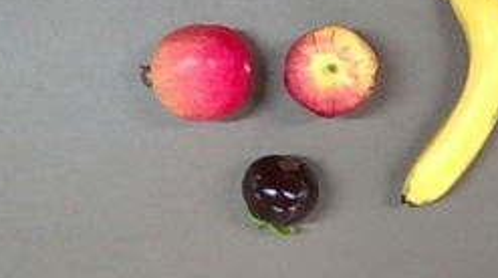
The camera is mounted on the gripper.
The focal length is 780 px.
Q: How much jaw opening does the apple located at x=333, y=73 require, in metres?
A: It's about 0.069 metres across.
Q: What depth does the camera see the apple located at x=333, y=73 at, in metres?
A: The depth is 0.582 metres.
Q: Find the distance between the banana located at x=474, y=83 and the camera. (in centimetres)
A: I'd say 60.2 centimetres.
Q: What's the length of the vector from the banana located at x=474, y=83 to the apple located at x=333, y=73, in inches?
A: About 4.4 inches apart.
